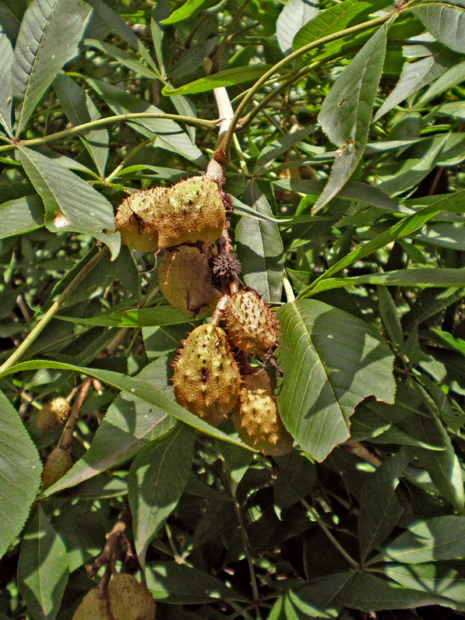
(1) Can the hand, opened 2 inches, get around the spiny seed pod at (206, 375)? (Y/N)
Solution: Y
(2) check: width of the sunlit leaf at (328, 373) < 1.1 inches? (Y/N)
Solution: N
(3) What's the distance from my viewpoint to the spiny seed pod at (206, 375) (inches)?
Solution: 10.0 inches
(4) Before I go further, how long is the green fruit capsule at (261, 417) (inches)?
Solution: 1.3 inches
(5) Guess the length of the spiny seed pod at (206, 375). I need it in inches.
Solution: 1.5 inches
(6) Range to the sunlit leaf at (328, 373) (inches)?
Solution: 9.8 inches
